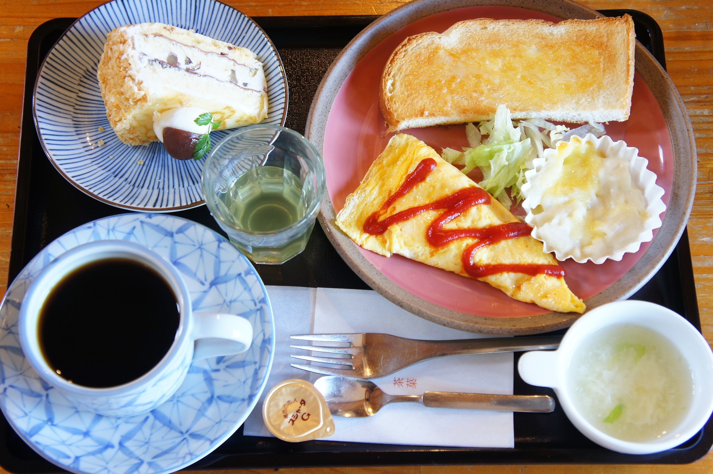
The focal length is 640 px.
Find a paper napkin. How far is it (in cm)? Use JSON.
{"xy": [399, 383], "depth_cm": 37.7}
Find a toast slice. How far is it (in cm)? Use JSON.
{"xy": [512, 73], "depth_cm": 44.3}
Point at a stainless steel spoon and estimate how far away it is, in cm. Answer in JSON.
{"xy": [374, 399], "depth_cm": 37.0}
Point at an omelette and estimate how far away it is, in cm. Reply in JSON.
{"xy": [449, 226], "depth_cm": 40.0}
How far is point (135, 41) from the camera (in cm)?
39.2
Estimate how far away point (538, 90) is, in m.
0.439
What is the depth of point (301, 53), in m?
0.460
